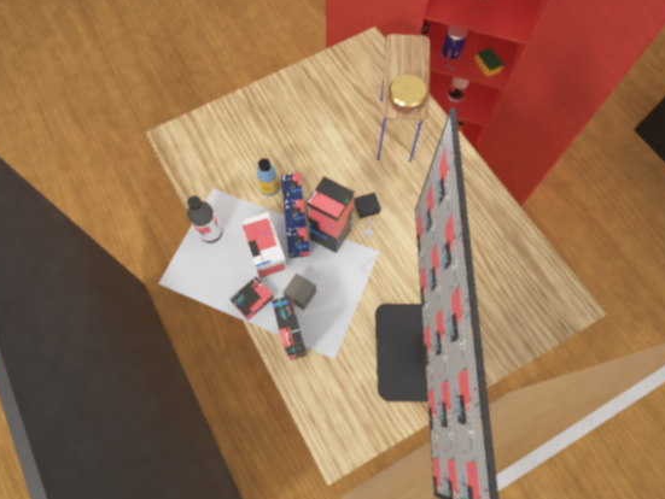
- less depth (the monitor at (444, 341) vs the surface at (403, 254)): the monitor at (444, 341)
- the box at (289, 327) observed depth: 95.6 centimeters
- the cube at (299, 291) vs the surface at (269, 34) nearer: the cube at (299, 291)
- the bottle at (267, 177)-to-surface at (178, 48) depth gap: 140.2 centimeters
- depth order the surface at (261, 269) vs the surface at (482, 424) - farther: the surface at (261, 269)
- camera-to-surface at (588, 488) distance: 181.6 centimeters
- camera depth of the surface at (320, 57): 143.6 centimeters
